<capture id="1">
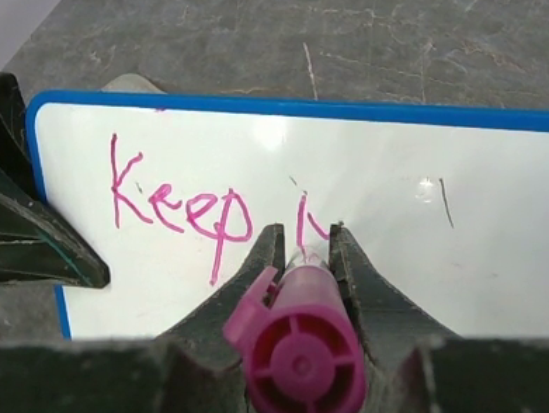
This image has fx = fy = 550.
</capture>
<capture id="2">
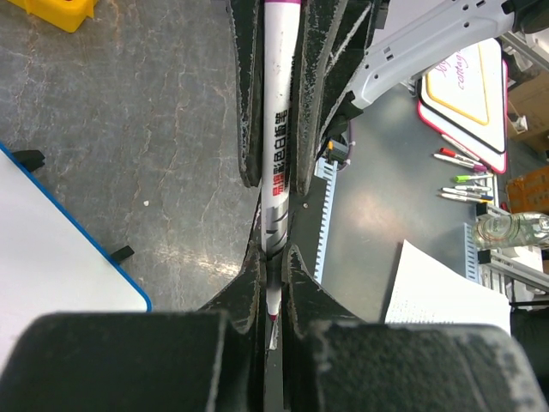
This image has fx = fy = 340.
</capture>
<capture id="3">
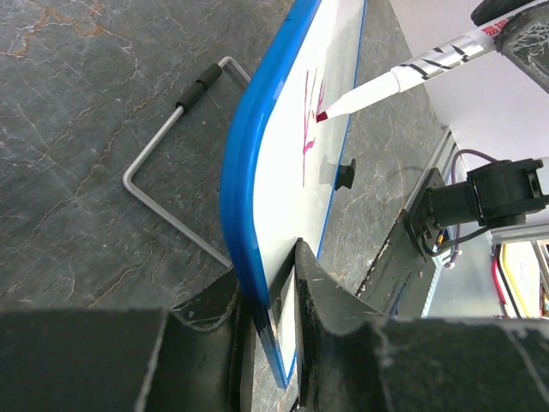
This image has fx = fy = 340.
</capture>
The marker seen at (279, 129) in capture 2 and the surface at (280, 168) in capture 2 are 14 mm apart.
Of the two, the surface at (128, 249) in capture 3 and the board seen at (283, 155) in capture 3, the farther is the surface at (128, 249) in capture 3.
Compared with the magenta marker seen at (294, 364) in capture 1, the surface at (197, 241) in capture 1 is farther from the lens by 173 mm.
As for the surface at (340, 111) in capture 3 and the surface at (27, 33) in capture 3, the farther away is the surface at (27, 33) in capture 3.
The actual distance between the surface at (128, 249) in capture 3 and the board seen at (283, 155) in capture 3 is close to 148 mm.
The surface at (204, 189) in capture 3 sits 243 mm from the camera.
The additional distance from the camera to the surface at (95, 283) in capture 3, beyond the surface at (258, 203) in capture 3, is 110 mm.
